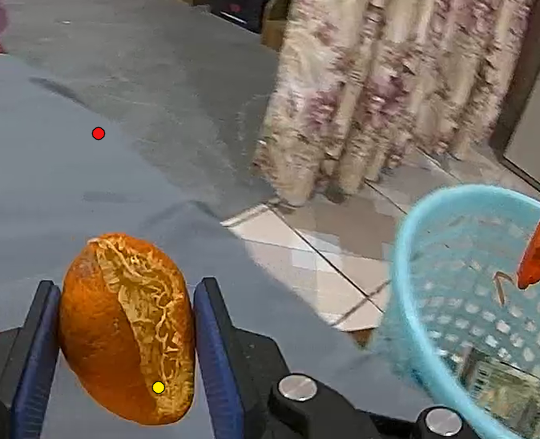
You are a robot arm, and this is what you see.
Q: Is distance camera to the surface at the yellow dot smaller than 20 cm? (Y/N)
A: Y
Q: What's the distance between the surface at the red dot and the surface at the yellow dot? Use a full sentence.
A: A straight line from the surface at the red dot to the surface at the yellow dot would be 29.7 cm long.
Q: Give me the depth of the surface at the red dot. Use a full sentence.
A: The z-distance from the camera to the surface at the red dot is 36.0 cm.
